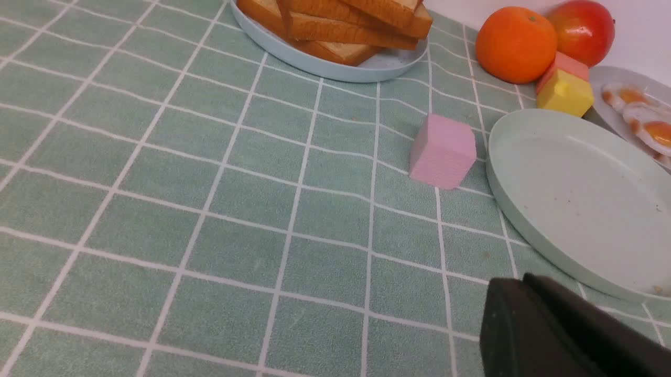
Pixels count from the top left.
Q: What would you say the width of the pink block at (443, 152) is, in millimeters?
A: 44 millimeters
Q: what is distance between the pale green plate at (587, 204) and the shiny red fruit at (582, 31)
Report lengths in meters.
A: 0.202 meters
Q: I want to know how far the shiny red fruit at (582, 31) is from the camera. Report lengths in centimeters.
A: 46.4 centimeters
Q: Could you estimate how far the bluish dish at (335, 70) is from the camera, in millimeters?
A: 369 millimeters
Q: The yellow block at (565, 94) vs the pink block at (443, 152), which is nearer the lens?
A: the pink block
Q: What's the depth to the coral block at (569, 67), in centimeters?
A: 45.3 centimeters
